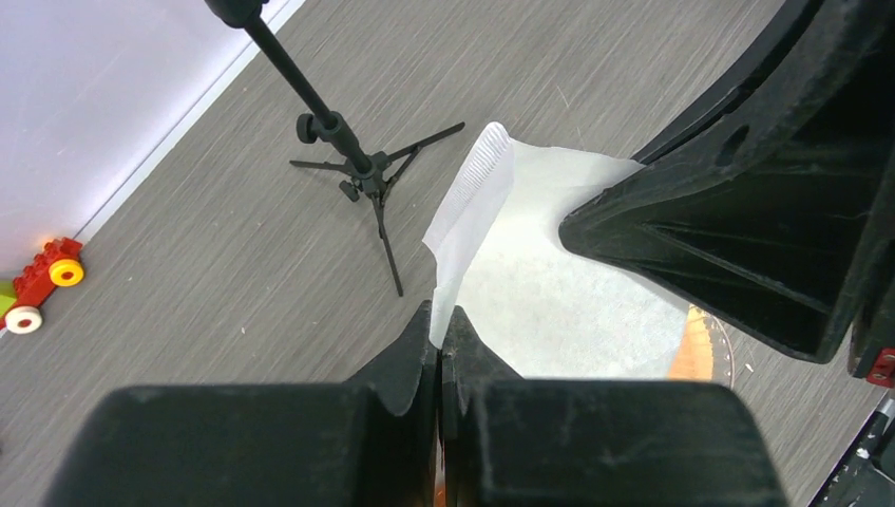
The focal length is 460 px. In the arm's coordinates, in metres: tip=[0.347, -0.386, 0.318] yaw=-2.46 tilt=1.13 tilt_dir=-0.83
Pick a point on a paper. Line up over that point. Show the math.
Paper: pixel (576, 321)
Going straight down, the gripper lands at: (480, 352)
Gap right in the image ≈ 0.048 m
Gap up in the image ≈ -0.001 m
Image right, in the arm's axes = (cos(yaw), sin(yaw)) = (cos(-2.46), sin(-2.46)) = (-0.777, -0.630)
Image up, in the arm's axes = (-sin(yaw), cos(yaw)) = (0.630, -0.777)
Move = gap right · image right + gap up · image up = 0.048 · (-0.777, -0.630) + (-0.001) · (0.630, -0.777) = (-0.038, -0.029) m
New position = tip + move = (0.347, -0.386) + (-0.038, -0.029) = (0.309, -0.415) m
Length of the move = √((-0.038)² + (-0.029)²) = 0.048 m
Lined up already (within 0.02 m)? 0.048 ≥ 0.02, so no
